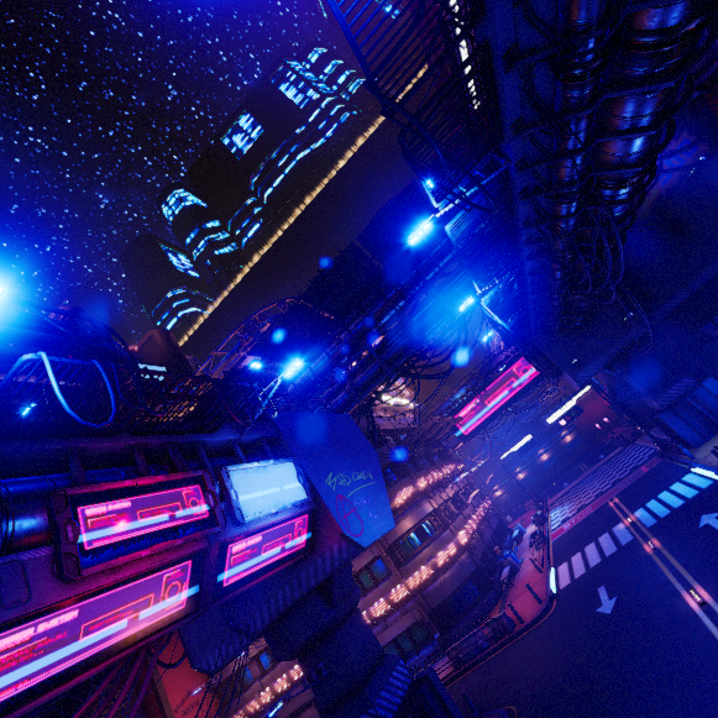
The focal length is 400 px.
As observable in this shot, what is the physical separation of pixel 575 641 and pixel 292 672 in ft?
73.5

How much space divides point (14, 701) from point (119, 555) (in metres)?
2.18

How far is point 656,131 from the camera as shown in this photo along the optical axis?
9185mm

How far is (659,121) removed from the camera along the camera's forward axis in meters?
9.13

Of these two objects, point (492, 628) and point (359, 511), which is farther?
point (492, 628)

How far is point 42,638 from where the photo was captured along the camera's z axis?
6.53 meters

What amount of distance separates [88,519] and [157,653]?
3354mm

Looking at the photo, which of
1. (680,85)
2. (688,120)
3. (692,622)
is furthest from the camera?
(688,120)

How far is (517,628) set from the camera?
21.5 metres

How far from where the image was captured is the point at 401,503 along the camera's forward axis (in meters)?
29.5

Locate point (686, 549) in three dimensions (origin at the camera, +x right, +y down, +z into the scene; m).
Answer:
(13.46, 7.80, 16.64)

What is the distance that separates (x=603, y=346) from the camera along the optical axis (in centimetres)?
2853

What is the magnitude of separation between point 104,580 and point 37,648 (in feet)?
3.82

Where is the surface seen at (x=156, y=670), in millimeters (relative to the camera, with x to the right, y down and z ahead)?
(-15662, 23981, 31372)

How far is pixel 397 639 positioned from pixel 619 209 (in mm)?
29425

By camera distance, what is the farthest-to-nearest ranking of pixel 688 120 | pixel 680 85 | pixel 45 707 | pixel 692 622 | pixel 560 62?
1. pixel 688 120
2. pixel 45 707
3. pixel 692 622
4. pixel 680 85
5. pixel 560 62

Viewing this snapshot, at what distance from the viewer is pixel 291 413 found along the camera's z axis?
1697 cm

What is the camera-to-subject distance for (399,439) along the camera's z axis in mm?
37861

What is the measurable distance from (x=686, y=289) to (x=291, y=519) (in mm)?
31610

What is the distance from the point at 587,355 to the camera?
94.7ft

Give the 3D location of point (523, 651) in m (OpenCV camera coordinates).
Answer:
(7.71, 13.72, 19.15)

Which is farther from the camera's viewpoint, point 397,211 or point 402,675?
point 397,211

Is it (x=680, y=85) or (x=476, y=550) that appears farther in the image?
(x=476, y=550)
